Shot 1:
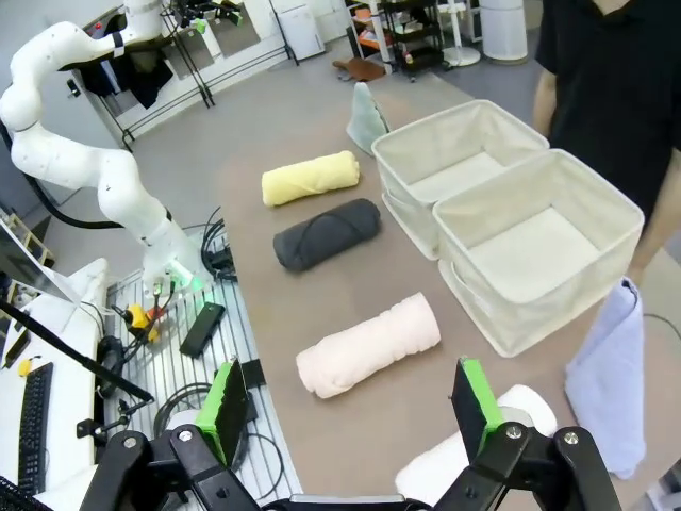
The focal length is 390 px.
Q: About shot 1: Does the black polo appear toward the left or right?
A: Right.
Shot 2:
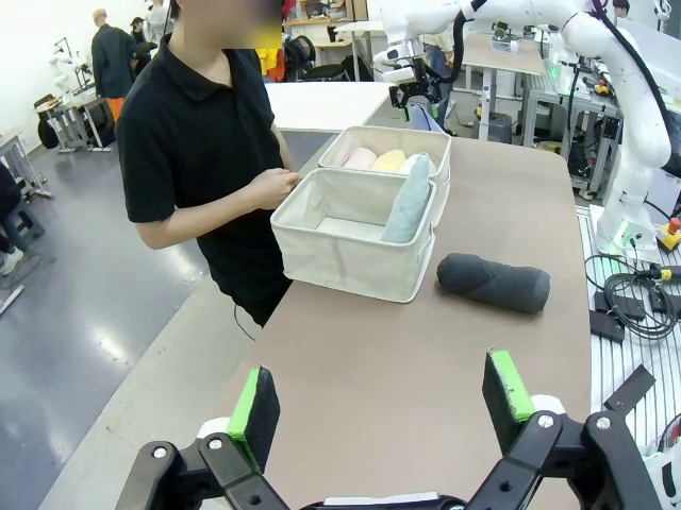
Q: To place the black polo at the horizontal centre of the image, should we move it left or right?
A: Right.
